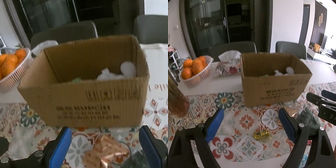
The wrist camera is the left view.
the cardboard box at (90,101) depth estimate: 20.4 centimetres
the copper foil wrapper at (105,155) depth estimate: 20.3 centimetres
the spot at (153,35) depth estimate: 49.4 centimetres
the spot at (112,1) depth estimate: 122.4 centimetres
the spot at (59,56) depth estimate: 32.2 centimetres
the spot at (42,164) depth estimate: 7.1 centimetres
